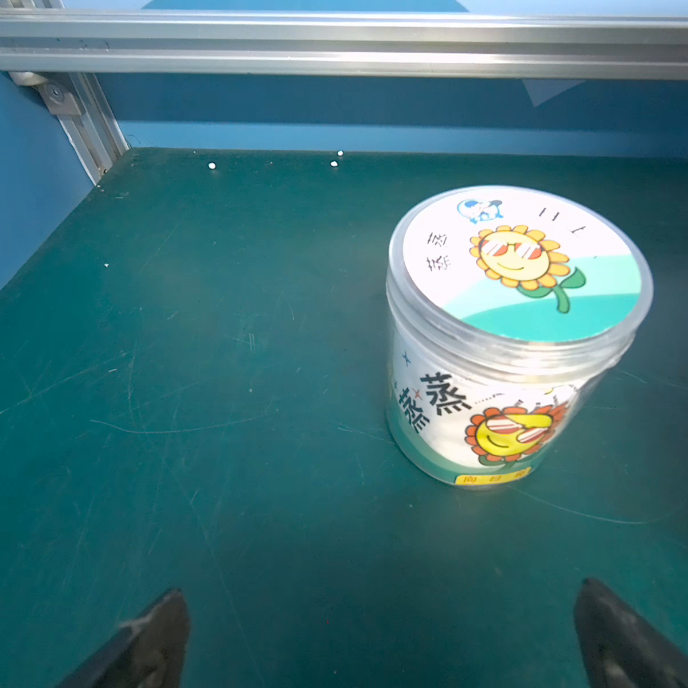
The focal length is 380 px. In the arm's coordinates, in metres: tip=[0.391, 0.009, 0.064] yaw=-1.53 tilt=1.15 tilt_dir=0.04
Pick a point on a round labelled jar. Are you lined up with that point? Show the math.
Round labelled jar: at (519, 282)
Where the gripper would land, going straight down: (376, 627)
Error right in the image ≈ 0.042 m
Error up in the image ≈ 0.070 m
Image right, in the arm's axes = (cos(yaw), sin(yaw)) = (cos(-1.53), sin(-1.53)) = (0.041, -0.999)
Image up, in the arm's axes = (-sin(yaw), cos(yaw)) = (0.999, 0.041)
Move = error right * image right + error up * image up = 0.042 * (0.041, -0.999) + 0.070 * (0.999, 0.041) = (0.072, -0.039) m
Goal = tip + move = (0.391, 0.009) + (0.072, -0.039) = (0.463, -0.030) m
Distance to move = sqrt(0.072^2 + (-0.039)^2) = 0.082 m
Lined up (within 0.02 m)? 0.082 >= 0.02, so no
